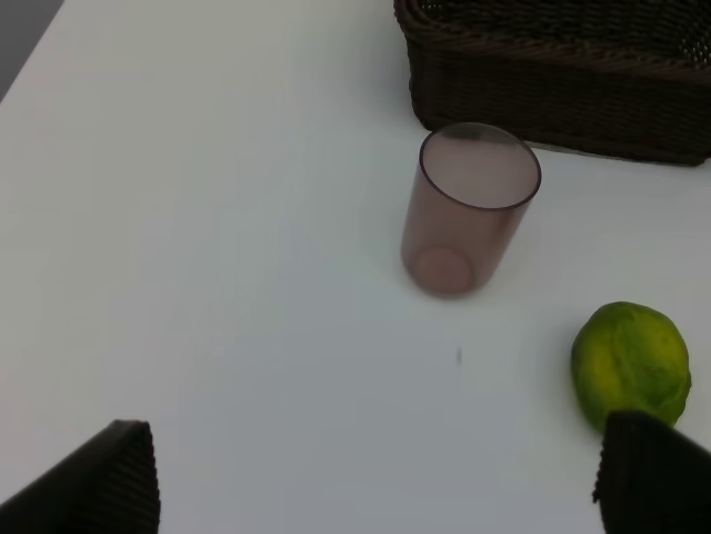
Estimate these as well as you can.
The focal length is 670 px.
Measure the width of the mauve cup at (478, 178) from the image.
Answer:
6 centimeters.
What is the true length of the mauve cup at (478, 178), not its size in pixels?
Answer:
11 centimeters.
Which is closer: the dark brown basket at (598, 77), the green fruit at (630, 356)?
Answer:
The green fruit.
